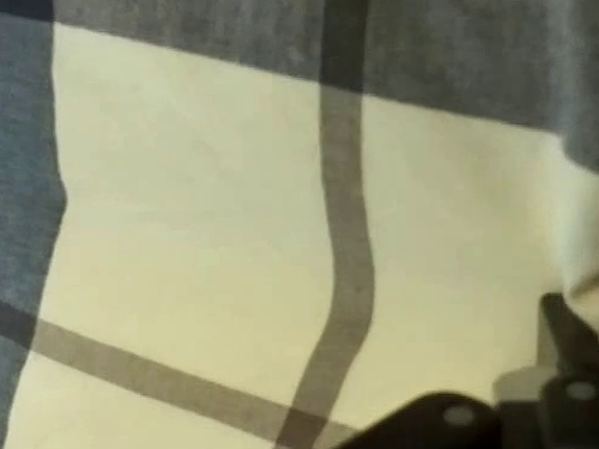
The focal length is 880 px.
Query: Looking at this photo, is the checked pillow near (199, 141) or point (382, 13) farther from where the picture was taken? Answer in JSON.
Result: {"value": "checked pillow near (199, 141)"}
